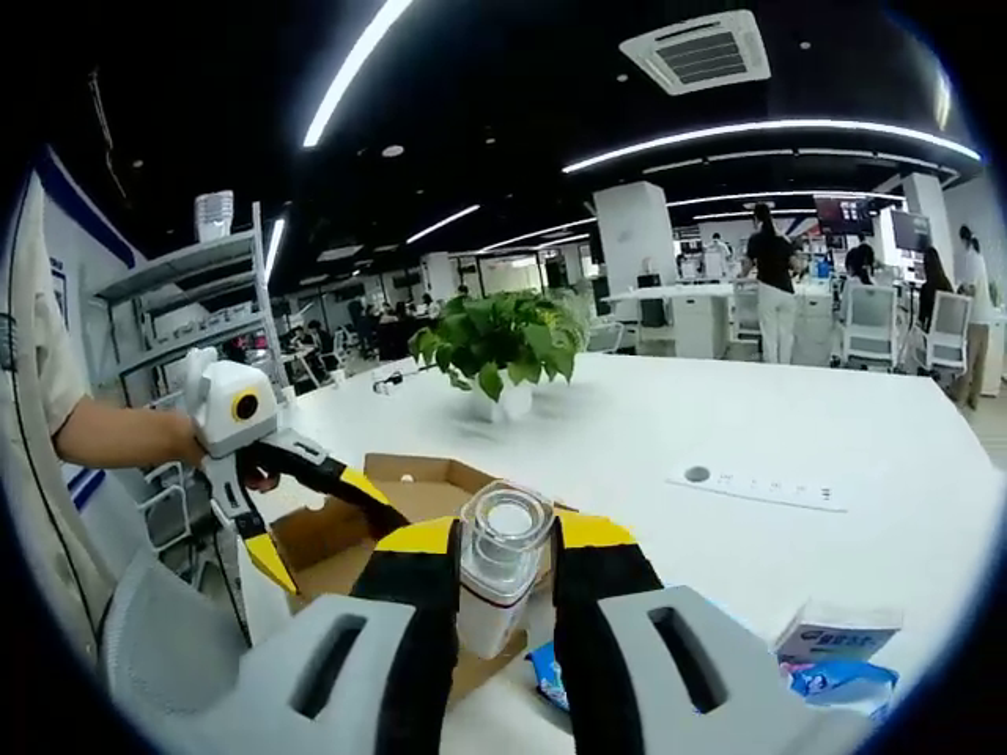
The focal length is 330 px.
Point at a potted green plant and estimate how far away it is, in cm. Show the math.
Pixel: (494, 345)
Edge pixels: (459, 390), (549, 299)
Span in pixels = √((549 - 459)² + (390 - 299)²) = 128 px
Real span ≈ 28.0 cm
Distance = focal length · real span / span in pixels = 330 · 28.0 / 128 = 72.2 cm
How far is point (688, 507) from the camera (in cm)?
35.8
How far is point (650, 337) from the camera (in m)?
4.147
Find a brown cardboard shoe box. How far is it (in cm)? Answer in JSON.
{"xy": [323, 543], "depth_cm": 35.8}
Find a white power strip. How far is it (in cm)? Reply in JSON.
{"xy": [694, 478], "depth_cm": 40.7}
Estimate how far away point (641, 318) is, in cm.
433.9
